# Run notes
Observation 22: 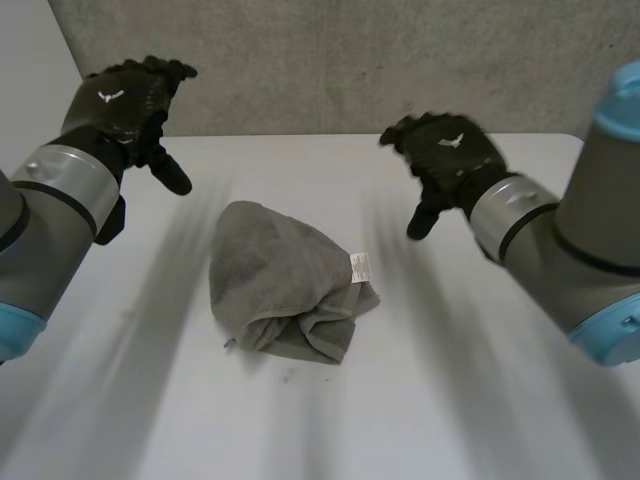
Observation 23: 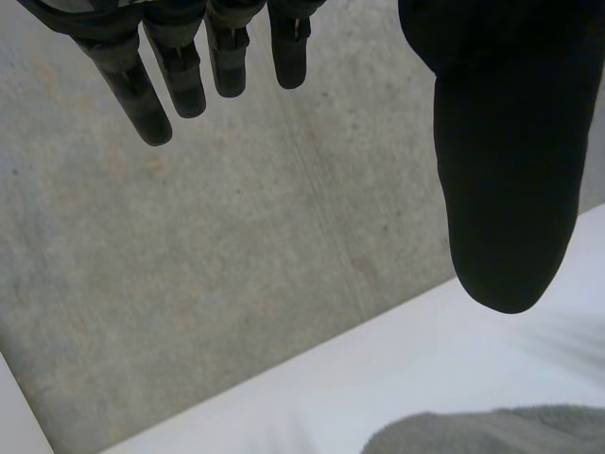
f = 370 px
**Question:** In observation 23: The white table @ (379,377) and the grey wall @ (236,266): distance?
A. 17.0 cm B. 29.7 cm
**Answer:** B

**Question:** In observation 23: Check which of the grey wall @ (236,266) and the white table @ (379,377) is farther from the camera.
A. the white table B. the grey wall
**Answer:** B

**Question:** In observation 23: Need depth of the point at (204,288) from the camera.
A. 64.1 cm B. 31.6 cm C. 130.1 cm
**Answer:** A

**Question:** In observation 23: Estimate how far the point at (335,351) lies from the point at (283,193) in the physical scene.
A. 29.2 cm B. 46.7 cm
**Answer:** A

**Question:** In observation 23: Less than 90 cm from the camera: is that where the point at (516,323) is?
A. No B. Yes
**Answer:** B

